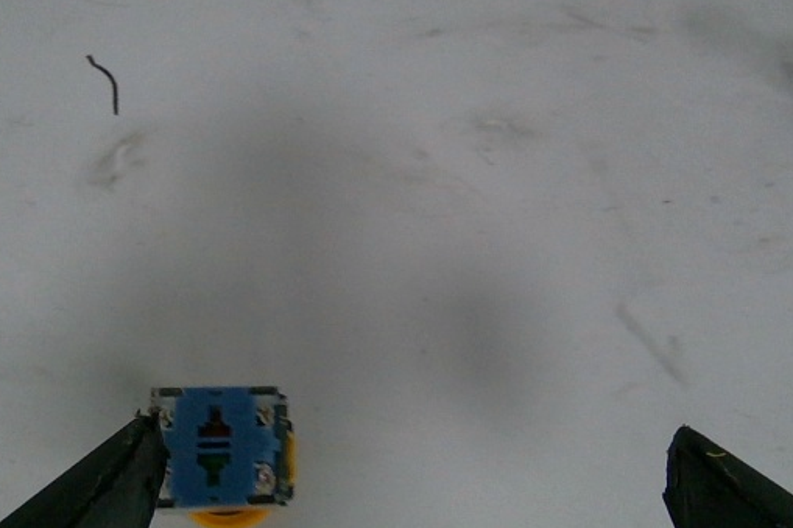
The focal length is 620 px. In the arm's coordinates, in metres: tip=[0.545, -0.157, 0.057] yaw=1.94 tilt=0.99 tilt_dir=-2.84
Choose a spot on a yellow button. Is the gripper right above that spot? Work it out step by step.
Yellow button: pixel (222, 446)
Going straight down, the gripper lands at: (327, 516)
Offset right in the image: about -0.033 m
Offset up in the image: about 0.006 m
Image right, in the arm's axes = (cos(yaw), sin(yaw)) = (cos(1.94), sin(1.94)) = (-0.361, 0.933)
Image up, in the arm's axes = (-sin(yaw), cos(yaw)) = (-0.933, -0.361)
Move = offset right * image right + offset up * image up = -0.033 * (-0.361, 0.933) + 0.006 * (-0.933, -0.361) = (0.006, -0.033) m
Target = tip + move = (0.545, -0.157) + (0.006, -0.033) = (0.551, -0.190) m
Distance to move = sqrt(0.006^2 + (-0.033)^2) = 0.034 m
Lined up (within 0.02 m)? 0.034 >= 0.02, so no
